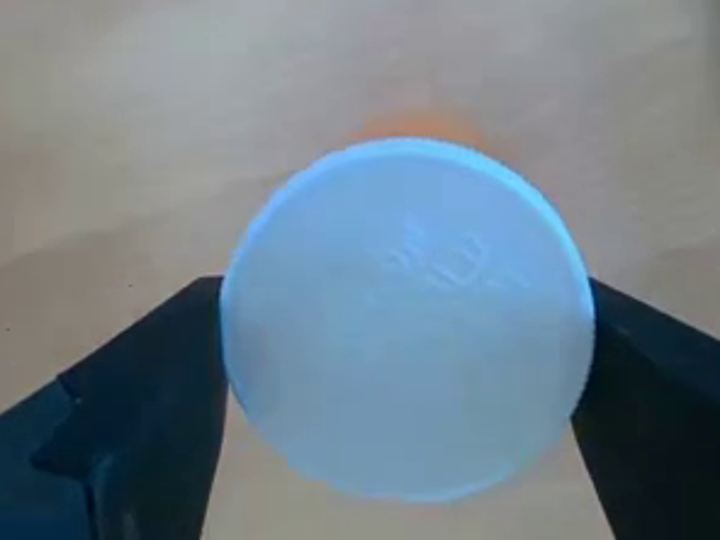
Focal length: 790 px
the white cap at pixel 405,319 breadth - 4.4 centimeters
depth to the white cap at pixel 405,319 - 9.2 centimeters
